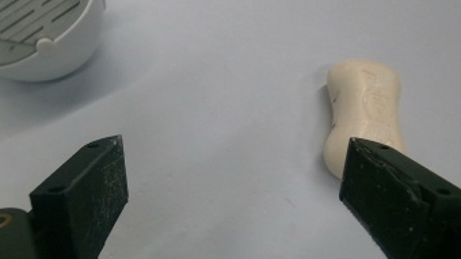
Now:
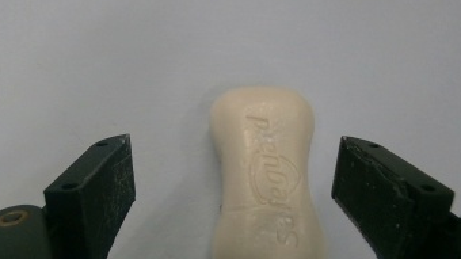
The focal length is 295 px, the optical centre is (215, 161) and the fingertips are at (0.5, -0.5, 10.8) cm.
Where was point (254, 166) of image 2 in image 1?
[366, 97]
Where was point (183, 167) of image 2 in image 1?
[300, 106]
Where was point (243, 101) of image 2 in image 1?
[358, 62]
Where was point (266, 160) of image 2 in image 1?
[374, 96]
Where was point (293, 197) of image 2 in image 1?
[391, 120]
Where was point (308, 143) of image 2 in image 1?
[399, 97]
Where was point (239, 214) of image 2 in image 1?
[353, 123]
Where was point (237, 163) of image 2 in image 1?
[354, 95]
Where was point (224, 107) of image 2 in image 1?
[343, 65]
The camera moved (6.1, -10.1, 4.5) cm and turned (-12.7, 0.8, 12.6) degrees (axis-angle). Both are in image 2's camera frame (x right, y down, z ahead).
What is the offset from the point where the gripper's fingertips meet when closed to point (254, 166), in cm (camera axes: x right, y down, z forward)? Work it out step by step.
Same point in image 1: (366, 97)
Lens distortion: small
Without the rotation = (366, 97) rotated by (12.7, -0.8, -12.6) degrees = (348, -10)
Parallax in y = -10 - 166 = -176 px
Pixels from centre = -10 - 161 = -171 px
Depth = (focal length * move down - pixels from centre * move ahead) / parallax = (295 * (-10.1) - (-171) * 4.5) / (-176) = (-2979.5 - (-769.5)) / (-176) = -2210 / (-176) = 12.6 cm
Right of the camera = (x - centre x) * depth / focal length = (254 - 215) * 12.6 / 295 = 1.7 cm
Down from the camera = (y - centre y) * depth / focal length = (166 - 161) * 12.6 / 295 = 0.2 cm
Offset = (right, down, depth) - fingertips = (1.7, 0.2, 12.6) - (0.5, -0.5, 10.8) = (1.2, 0.7, 1.8) cm
Between the fingers? no
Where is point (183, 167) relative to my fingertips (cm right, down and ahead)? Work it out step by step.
Same point in image 1: (300, 106)
Lens distortion: small
Without the rotation = (300, 106) rotated by (12.7, -0.8, -12.6) degrees = (279, 16)
Parallax in y = 16 - 167 = -151 px
Pixels from centre = 16 - 161 = -145 px
Depth = (focal length * move down - pixels from centre * move ahead) / parallax = (295 * (-10.1) - (-145) * 4.5) / (-151) = (-2979.5 - (-652.5)) / (-151) = -2327 / (-151) = 15.4 cm
Right of the camera = (x - centre x) * depth / focal length = (183 - 215) * 15.4 / 295 = -1.7 cm
Down from the camera = (y - centre y) * depth / focal length = (167 - 161) * 15.4 / 295 = 0.3 cm
Offset = (right, down, depth) - fingertips = (-1.7, 0.3, 15.4) - (0.5, -0.5, 10.8) = (-2.2, 0.8, 4.6) cm
Between the fingers? no
